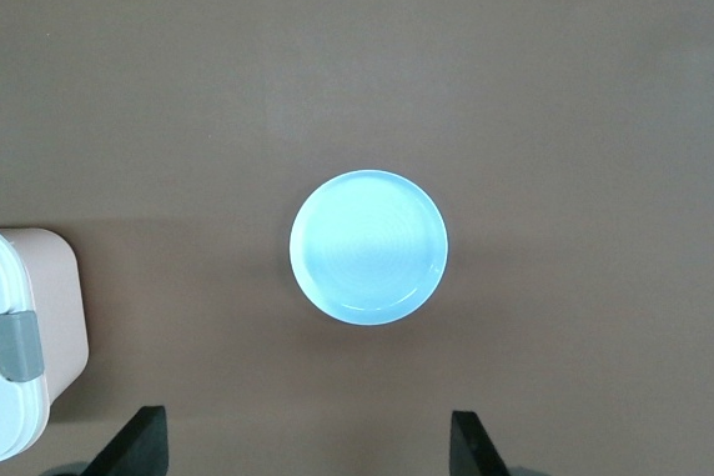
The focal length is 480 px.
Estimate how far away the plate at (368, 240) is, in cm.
56.9
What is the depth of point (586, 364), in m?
0.609
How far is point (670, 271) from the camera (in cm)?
58.8
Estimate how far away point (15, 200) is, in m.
0.576
